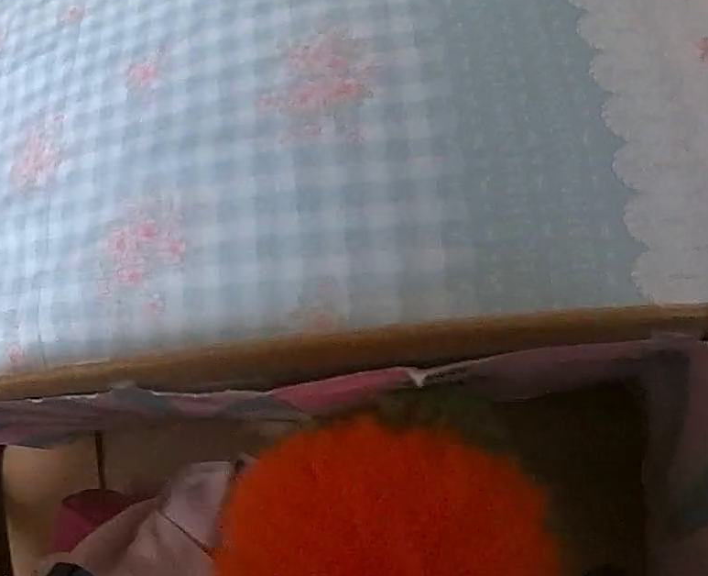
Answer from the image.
Input: Quick one: how much further out is the spot at (311, 30) than the spot at (583, 256)? Use a full sentence.
Output: The depth gap between the spot at (583, 256) and the farther spot at (311, 30) is 5.1 cm.
Input: Say how far the spot at (583, 256) is from the spot at (311, 30). Use a full sentence.
Output: Between the spot at (583, 256) and the spot at (311, 30), the distance is 15.0 cm.
Input: How far back from the lens is the spot at (441, 484)? Use a full sentence.
Output: Measured from the camera, the spot at (441, 484) is 9.5 cm away.
Input: Which is nearer to us in this shot, the spot at (604, 108) or the spot at (650, 522)? Use a full sentence.
Output: Comparing the spot at (604, 108) and the spot at (650, 522), the smaller distance from the camera belongs to the spot at (650, 522).
Input: Estimate the distance between the camera and the spot at (108, 544). Use a full sentence.
Output: Looking through the camera, the spot at (108, 544) is about 13.9 cm away.
Input: Between the spot at (441, 484) and the spot at (650, 522), what's the distance? Use a full sentence.
Output: The 3D distance between the spot at (441, 484) and the spot at (650, 522) comes to 10.0 cm.
